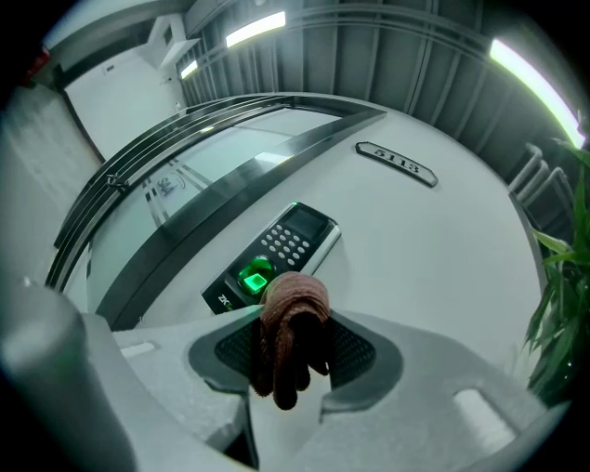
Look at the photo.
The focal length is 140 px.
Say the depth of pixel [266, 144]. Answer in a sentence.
Pixel [266, 144] lies at roughly 51.9 cm from the camera.

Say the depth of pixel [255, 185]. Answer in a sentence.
Pixel [255, 185] lies at roughly 23.5 cm from the camera.

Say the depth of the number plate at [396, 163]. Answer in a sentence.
The number plate at [396, 163] lies at roughly 31.9 cm from the camera.

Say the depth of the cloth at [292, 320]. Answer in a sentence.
The cloth at [292, 320] lies at roughly 7.5 cm from the camera.

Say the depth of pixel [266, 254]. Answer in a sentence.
Pixel [266, 254] lies at roughly 15.9 cm from the camera.

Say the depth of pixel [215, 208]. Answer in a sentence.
Pixel [215, 208] lies at roughly 20.0 cm from the camera.

